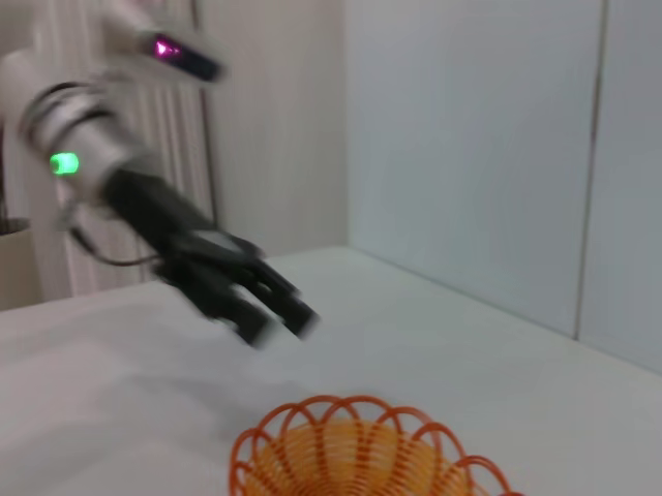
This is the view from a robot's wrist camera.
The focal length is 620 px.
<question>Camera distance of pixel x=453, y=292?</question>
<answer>708 mm or so.</answer>
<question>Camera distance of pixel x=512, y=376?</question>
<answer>515 mm or so.</answer>
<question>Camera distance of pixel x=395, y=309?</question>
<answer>665 mm or so.</answer>
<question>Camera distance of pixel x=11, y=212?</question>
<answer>2193 mm or so.</answer>
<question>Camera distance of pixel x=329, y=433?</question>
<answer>403 mm or so.</answer>
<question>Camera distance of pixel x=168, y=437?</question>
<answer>451 mm or so.</answer>
